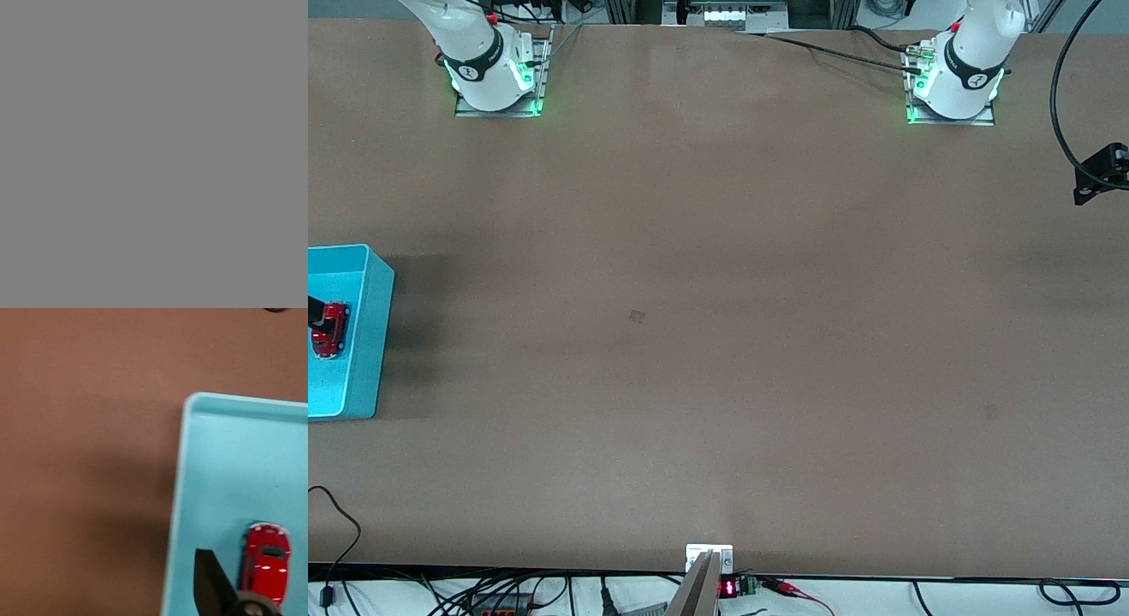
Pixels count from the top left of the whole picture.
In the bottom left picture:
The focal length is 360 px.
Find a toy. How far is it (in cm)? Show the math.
Position in the image: (265, 561)
Opposite edges: (241, 561), (288, 566)
Size in pixels = √((288 − 241)² + (566 − 561)²) = 47 px
Physical size ≈ 4.7 cm
Distance = focal length × physical size ÷ size in pixels = 360 × 4.7 ÷ 47 = 36.0 cm
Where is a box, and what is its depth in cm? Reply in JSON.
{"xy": [279, 453], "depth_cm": 39.3}
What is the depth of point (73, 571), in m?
0.422
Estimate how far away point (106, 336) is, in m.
0.417
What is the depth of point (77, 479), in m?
0.421
